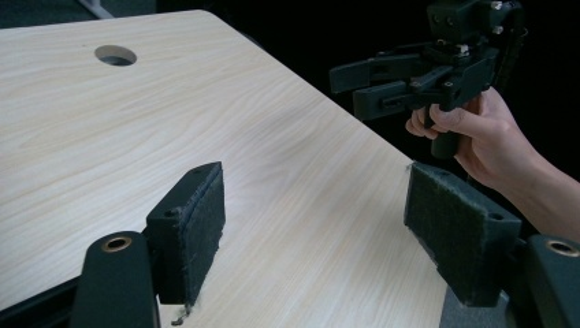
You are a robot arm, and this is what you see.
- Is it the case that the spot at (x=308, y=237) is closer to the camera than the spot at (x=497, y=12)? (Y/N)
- N
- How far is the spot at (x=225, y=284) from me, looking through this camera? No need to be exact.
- About 259 mm.
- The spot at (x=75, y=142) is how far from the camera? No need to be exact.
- Maybe 294 mm.
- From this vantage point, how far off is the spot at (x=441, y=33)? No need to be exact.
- Close to 258 mm.
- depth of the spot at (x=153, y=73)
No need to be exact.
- 407 mm from the camera.
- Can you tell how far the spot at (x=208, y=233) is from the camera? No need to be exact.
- Estimated at 81 mm.
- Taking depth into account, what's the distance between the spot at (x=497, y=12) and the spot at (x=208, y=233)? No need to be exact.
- Looks like 260 mm.
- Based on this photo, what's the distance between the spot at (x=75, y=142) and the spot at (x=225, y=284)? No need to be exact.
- It comes to 205 mm.
